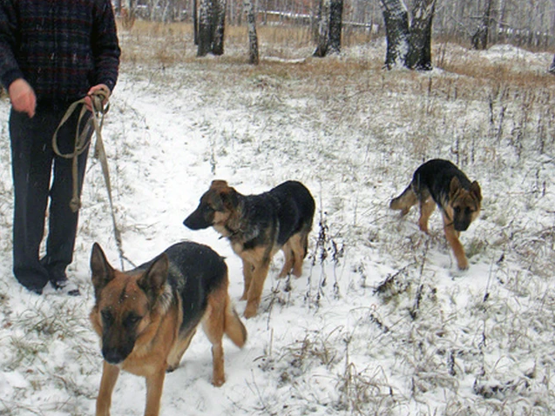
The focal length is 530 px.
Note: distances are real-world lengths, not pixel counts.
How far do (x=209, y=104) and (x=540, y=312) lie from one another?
26.1 feet

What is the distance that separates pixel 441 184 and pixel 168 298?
12.2 feet

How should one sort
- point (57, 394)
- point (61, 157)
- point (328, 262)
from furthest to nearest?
point (328, 262)
point (61, 157)
point (57, 394)

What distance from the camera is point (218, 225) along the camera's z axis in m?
4.38

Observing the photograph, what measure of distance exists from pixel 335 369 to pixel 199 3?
1618cm

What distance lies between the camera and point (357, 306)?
4592 mm

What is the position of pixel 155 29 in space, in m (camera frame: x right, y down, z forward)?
(-6.43, -9.43, 27.07)

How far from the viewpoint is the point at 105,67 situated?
13.3ft

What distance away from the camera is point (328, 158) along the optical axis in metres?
8.16

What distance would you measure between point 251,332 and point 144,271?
1697 mm

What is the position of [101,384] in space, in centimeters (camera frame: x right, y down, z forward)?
(-98, 98, 293)

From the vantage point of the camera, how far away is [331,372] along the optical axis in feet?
12.2

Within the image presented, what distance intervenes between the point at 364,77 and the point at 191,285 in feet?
35.1

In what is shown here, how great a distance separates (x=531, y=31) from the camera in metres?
34.8

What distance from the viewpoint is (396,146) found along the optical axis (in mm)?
8522

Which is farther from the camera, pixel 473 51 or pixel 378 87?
pixel 473 51

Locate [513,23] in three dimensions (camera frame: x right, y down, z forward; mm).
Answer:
(22275, -17463, 50435)

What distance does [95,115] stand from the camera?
387 cm

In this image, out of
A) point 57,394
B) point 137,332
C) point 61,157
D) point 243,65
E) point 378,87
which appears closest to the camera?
point 137,332

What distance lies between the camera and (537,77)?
13684 mm

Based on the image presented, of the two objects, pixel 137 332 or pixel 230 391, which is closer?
pixel 137 332

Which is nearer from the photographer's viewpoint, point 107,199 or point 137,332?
point 137,332

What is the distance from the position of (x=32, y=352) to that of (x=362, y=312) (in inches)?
101
